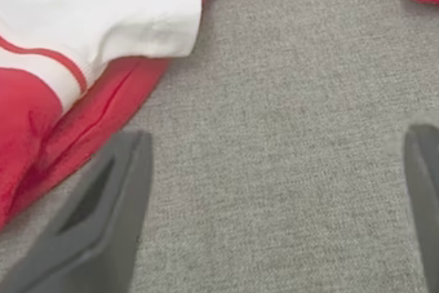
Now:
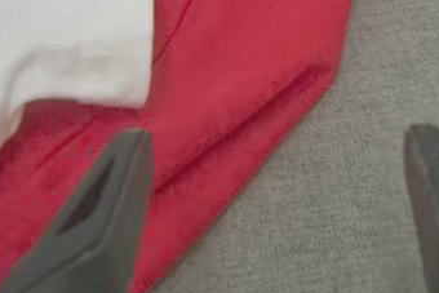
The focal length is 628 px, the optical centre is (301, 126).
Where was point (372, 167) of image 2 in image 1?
[340, 194]
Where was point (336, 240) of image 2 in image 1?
[309, 257]
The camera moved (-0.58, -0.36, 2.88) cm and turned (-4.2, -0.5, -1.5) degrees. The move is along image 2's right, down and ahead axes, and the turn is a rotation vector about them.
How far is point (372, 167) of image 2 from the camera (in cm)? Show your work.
Match in image 1: (340, 194)
Lens distortion: small
Corrected for the turn = (340, 194) rotated by (4.2, 0.5, 1.5) degrees = (344, 149)
Parallax in x = 344 - 372 = -28 px
Pixels from centre = 344 - 301 = 43 px
Depth = (focal length * move right - pixels from centre * move ahead) / parallax = (628 * (-0.58) - 43 * 2.88) / (-28) = (-364.24 - 123.84) / (-28) = -488.08 / (-28) = 17.4 cm
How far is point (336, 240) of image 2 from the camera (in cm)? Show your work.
Match in image 1: (309, 257)
Lens distortion: small
Corrected for the turn = (309, 257) rotated by (4.2, 0.5, 1.5) degrees = (312, 210)
Parallax in y = 210 - 240 = -30 px
Pixels from centre = 210 - 126 = 84 px
Depth = (focal length * move down - pixels from centre * move ahead) / parallax = (628 * (-0.36) - 84 * 2.88) / (-30) = (-226.08 - 241.92) / (-30) = -468 / (-30) = 15.6 cm
